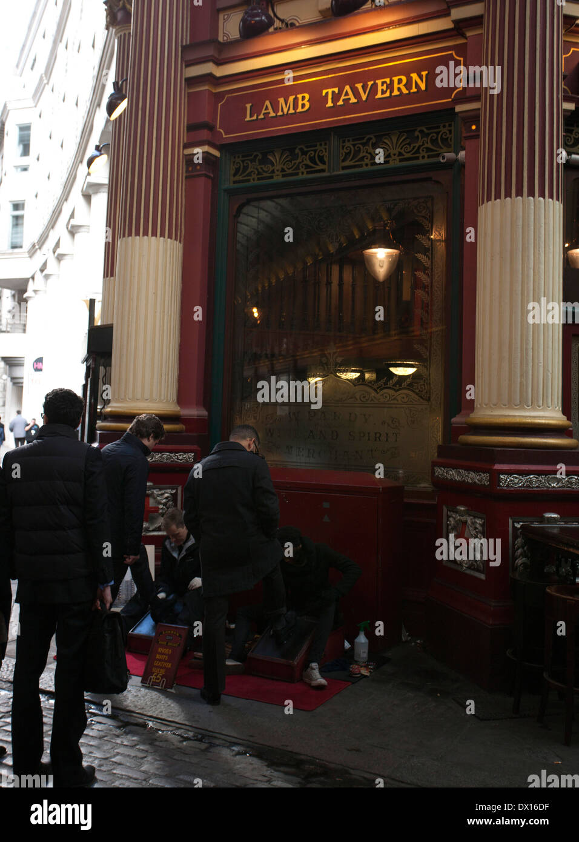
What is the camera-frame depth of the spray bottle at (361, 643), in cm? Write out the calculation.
Edges: (361, 622), (361, 665)
Actual span parallel to the image plane ≈ 32.4 cm
Apparent span = 665 - 622 = 43 px
Focal length ≈ 750 px
Depth = focal length · actual span / apparent span = 750 · 32.4 / 43 = 565.1 cm
